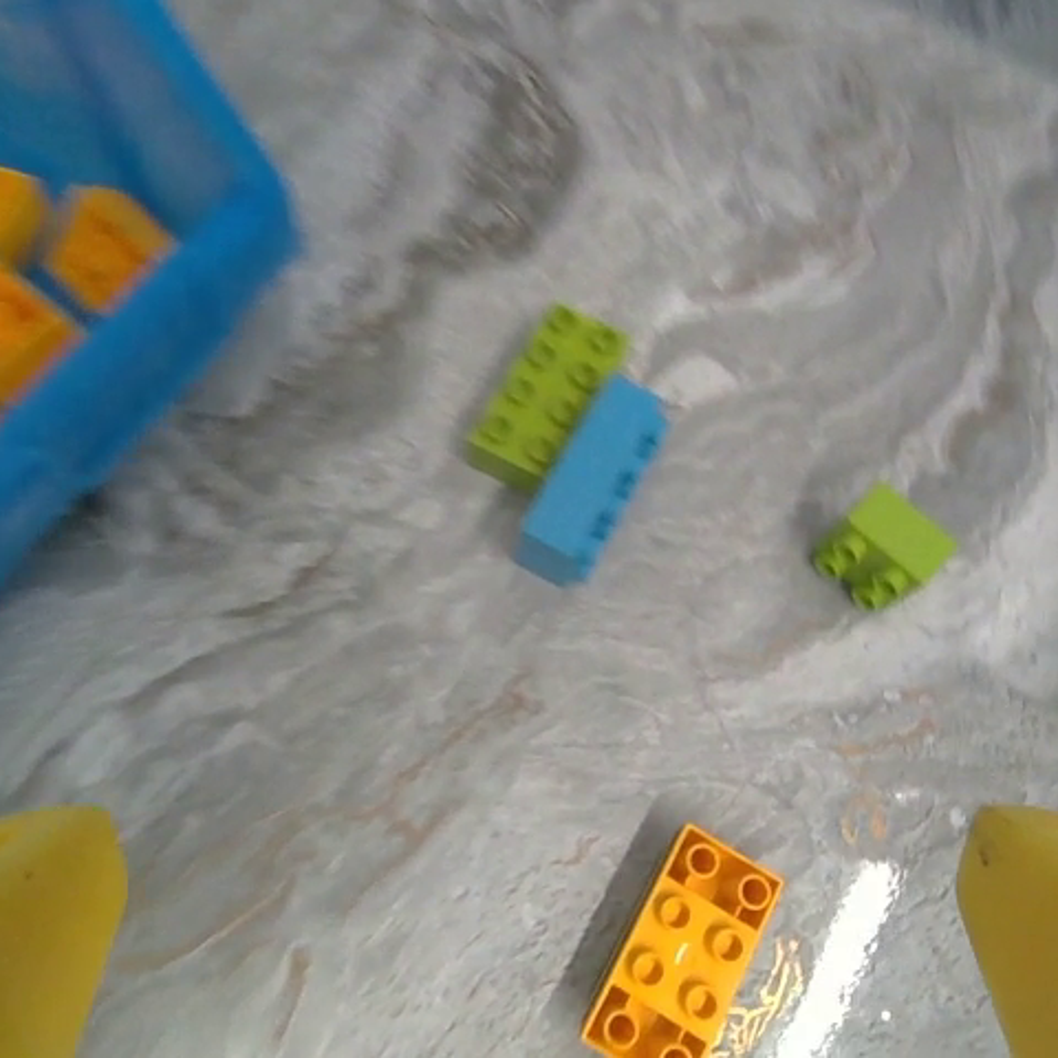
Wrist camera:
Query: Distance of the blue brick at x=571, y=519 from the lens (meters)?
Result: 0.264 m
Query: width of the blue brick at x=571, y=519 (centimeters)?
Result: 2.5 cm
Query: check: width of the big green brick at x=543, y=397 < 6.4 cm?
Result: Yes
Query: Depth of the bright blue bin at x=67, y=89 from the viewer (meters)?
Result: 0.273 m
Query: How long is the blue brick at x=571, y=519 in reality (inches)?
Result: 2.7 in
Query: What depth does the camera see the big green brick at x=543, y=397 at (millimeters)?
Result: 292 mm
